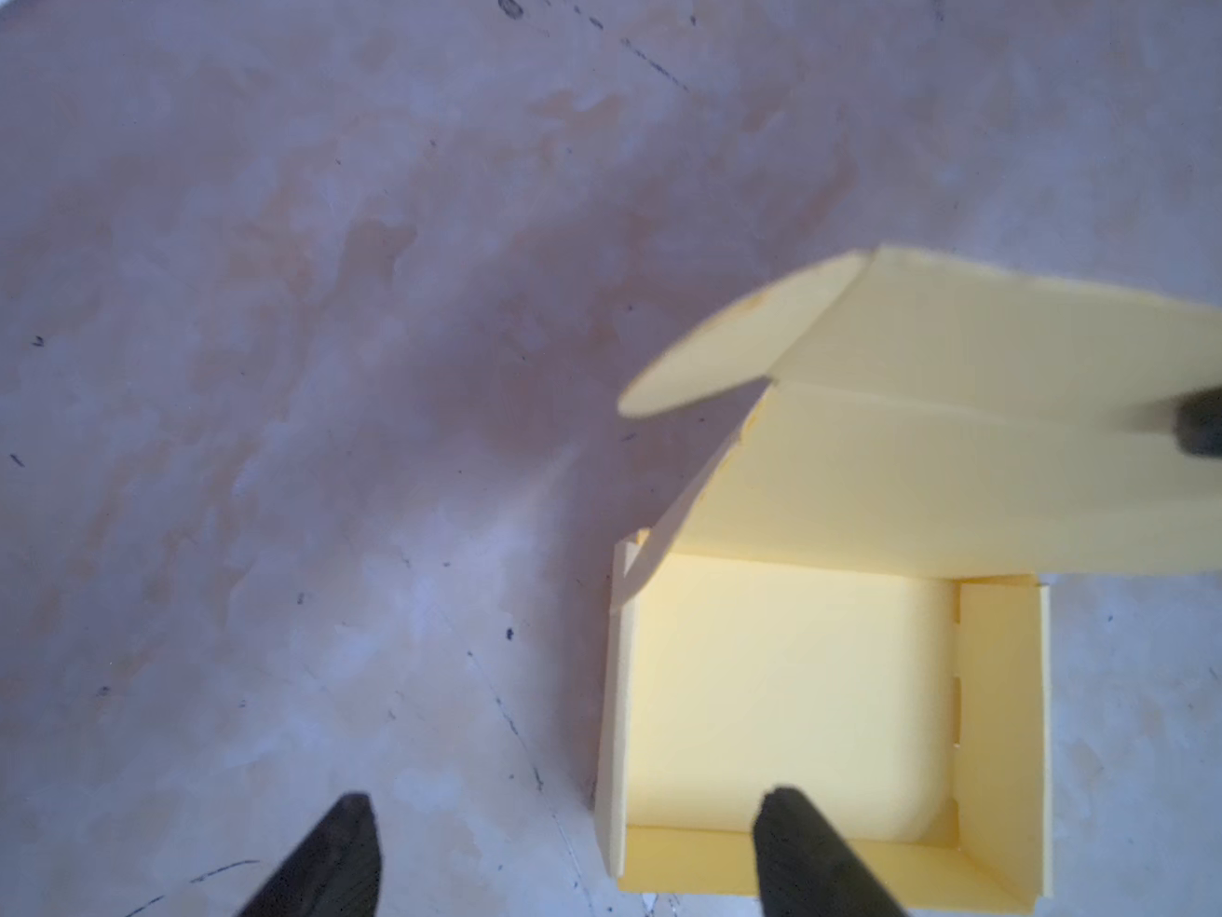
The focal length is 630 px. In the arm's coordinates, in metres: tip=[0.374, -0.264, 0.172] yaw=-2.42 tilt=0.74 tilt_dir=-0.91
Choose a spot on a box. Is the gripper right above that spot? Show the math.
Box: pixel (952, 456)
Where the gripper would land: (540, 725)
Gap right in the picture ~ 0.086 m
Gap up in the picture ~ 0.063 m
Picture right, in the arm's axes = (cos(yaw), sin(yaw)) = (cos(-2.42), sin(-2.42)) = (-0.751, -0.661)
Picture up, in the arm's axes = (-sin(yaw), cos(yaw)) = (0.661, -0.751)
Move = gap right * picture right + gap up * picture up = 0.086 * (-0.751, -0.661) + 0.063 * (0.661, -0.751) = (-0.023, -0.104) m
Target = tip + move = (0.374, -0.264) + (-0.023, -0.104) = (0.351, -0.368) m
Distance to move = sqrt((-0.023)**2 + (-0.104)**2) = 0.107 m
Lined up (within 0.02 m)? 0.107 >= 0.02, so no
